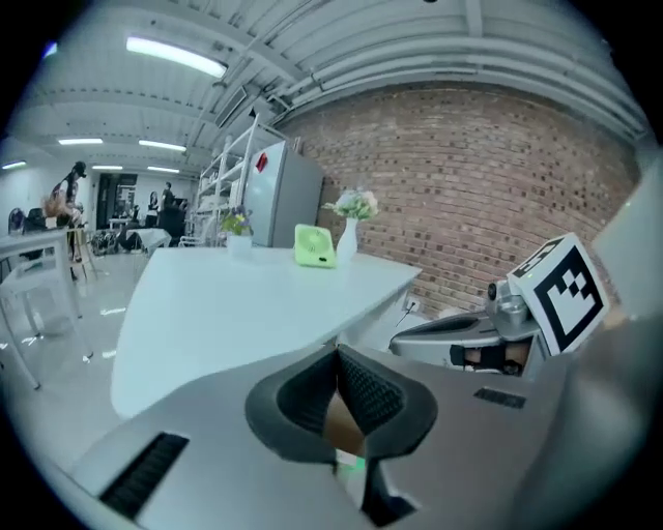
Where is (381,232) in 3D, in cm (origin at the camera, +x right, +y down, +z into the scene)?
(40.0, -27.6, 126.6)

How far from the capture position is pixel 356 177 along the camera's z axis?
52.95 inches

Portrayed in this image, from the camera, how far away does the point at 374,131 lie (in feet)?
3.905

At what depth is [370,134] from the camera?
1217 mm

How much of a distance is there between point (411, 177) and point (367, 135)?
0.652 metres

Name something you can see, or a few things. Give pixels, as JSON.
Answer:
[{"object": "green glimpse", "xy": [351, 467]}]

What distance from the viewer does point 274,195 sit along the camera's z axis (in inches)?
43.47

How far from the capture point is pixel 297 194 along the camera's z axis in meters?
1.284

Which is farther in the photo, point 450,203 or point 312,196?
point 312,196

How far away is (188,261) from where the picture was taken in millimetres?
332

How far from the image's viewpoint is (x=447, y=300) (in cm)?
101.0

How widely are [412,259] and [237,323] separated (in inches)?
48.11

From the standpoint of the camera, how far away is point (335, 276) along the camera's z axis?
0.453 m

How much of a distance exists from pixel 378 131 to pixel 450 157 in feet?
2.276

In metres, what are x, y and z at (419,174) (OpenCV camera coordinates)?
(0.670, -0.719, 1.044)

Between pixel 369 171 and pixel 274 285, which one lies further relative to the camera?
pixel 369 171

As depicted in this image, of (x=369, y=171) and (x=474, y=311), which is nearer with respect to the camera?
(x=474, y=311)

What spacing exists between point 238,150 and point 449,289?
296.0 cm
